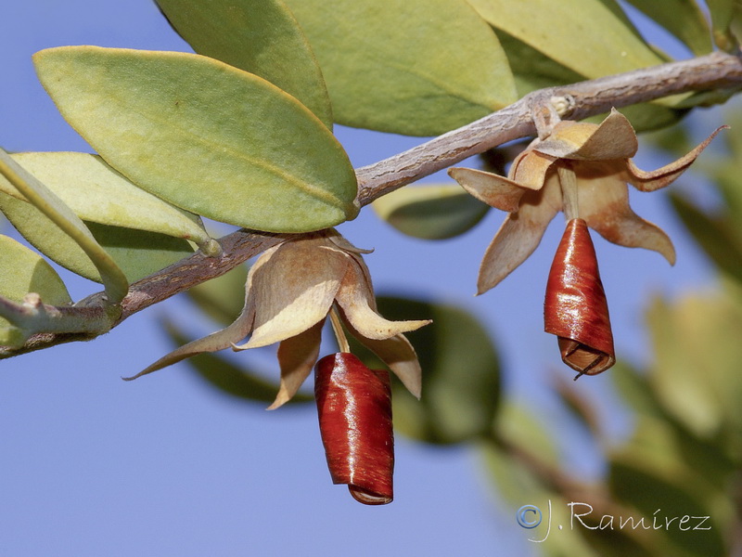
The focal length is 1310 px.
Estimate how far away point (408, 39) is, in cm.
12.8
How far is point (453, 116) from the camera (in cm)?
13.3
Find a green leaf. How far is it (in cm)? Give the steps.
Pixel: (204, 136)
Opposite edges: (34, 60), (357, 205)
Span in the image = sqrt((357 - 34)^2 + (205 - 60)^2) = 354 px
Physical span: about 2.9 cm
Distance = focal length * physical span / span in the image = 1310 * 2.9 / 354 = 10.7 cm
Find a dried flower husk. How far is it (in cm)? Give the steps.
Pixel: (594, 190)
Opposite edges: (474, 196), (724, 126)
Span in the image = sqrt((724 - 474)^2 + (196 - 126)^2) = 260 px
Physical span: about 2.4 cm
Distance = focal length * physical span / span in the image = 1310 * 2.4 / 260 = 12.1 cm
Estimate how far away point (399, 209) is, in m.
0.156
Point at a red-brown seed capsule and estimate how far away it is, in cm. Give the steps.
Pixel: (579, 304)
Opposite edges: (569, 222), (588, 374)
Span in the image = sqrt((588 - 569)^2 + (374 - 222)^2) = 153 px
Physical span: about 1.3 cm
Distance = focal length * physical span / span in the image = 1310 * 1.3 / 153 = 11.1 cm
